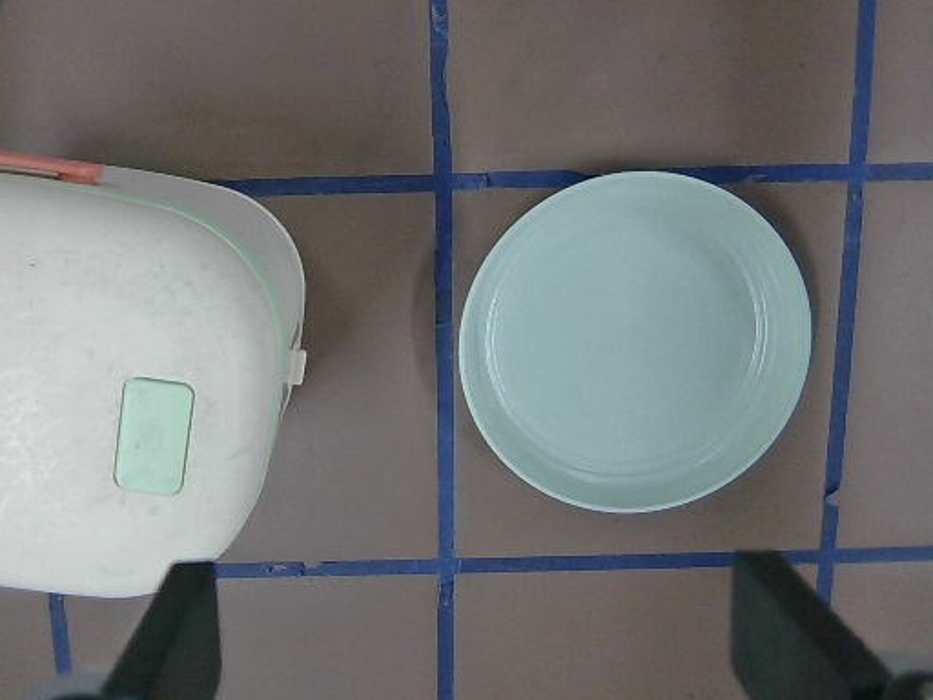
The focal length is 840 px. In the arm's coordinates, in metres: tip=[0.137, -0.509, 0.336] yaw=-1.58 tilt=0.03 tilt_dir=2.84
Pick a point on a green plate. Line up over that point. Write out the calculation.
Green plate: pixel (635, 332)
Going straight down, the gripper lands at: (434, 297)
Gap right in the picture ≈ 0.117 m
Gap up in the picture ≈ -0.021 m
Picture right, in the arm's axes = (cos(yaw), sin(yaw)) = (cos(-1.58), sin(-1.58)) = (-0.009, -1.000)
Picture up, in the arm's axes = (-sin(yaw), cos(yaw)) = (1.000, -0.009)
Move = gap right × picture right + gap up × picture up = 0.117 × (-0.009, -1.000) + (-0.021) × (1.000, -0.009) = (-0.022, -0.117) m
Goal = tip + move = (0.137, -0.509) + (-0.022, -0.117) = (0.115, -0.626) m
Length of the move = √((-0.022)² + (-0.117)²) = 0.119 m
Already lined up (within 0.02 m)? 0.119 ≥ 0.02, so no
